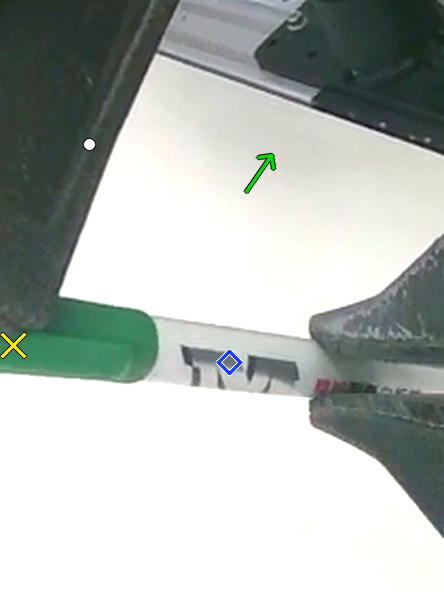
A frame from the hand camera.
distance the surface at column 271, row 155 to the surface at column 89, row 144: 15.6 inches.
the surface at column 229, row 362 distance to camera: 5.1 inches.
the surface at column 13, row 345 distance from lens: 4.1 inches.
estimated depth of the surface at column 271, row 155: 19.4 inches.
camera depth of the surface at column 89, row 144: 4.2 inches.
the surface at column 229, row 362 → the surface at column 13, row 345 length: 1.5 inches.
